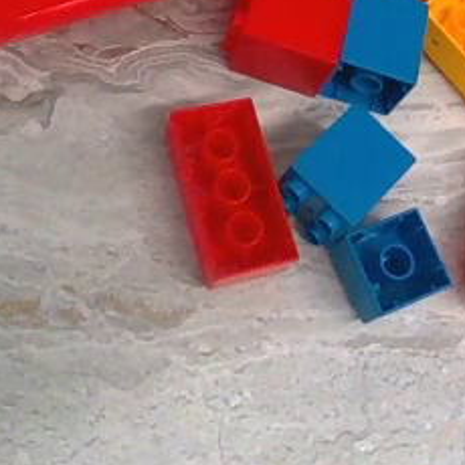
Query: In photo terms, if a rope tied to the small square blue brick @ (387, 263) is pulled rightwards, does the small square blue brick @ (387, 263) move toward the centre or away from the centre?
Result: Away from the centre.
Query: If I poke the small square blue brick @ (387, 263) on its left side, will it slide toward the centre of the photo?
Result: No.
